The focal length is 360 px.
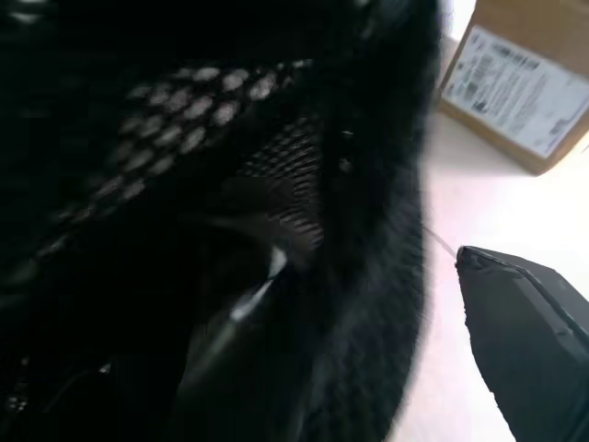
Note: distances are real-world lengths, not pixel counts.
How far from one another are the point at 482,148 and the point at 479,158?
1.4cm

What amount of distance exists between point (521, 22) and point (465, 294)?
0.279 metres

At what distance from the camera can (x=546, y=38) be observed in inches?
10.30

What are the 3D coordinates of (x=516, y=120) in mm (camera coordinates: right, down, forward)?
(188, -83, 298)

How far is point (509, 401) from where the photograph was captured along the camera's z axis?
70 mm

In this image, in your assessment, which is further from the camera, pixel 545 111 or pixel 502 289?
pixel 545 111

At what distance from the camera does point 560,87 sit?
0.265 m

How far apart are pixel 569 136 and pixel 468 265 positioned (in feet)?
0.855

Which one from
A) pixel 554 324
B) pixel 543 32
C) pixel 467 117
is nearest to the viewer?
pixel 554 324

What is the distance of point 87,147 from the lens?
53 millimetres

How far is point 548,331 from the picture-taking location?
6.1cm

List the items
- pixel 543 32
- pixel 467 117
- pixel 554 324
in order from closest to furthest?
1. pixel 554 324
2. pixel 543 32
3. pixel 467 117

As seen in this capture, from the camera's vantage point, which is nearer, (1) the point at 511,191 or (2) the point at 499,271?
(2) the point at 499,271

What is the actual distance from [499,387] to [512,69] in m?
0.296

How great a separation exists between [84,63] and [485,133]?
34.6 centimetres

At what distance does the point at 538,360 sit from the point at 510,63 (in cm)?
30.0

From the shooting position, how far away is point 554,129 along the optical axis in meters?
0.278

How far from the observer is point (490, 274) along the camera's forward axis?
80mm

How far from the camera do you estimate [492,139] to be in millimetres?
320

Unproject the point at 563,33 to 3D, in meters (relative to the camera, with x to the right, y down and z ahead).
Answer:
(0.192, -0.131, 0.252)

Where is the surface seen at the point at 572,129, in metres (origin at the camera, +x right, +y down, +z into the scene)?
(0.213, -0.068, 0.270)

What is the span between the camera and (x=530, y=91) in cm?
28.1

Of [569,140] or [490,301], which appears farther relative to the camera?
[569,140]
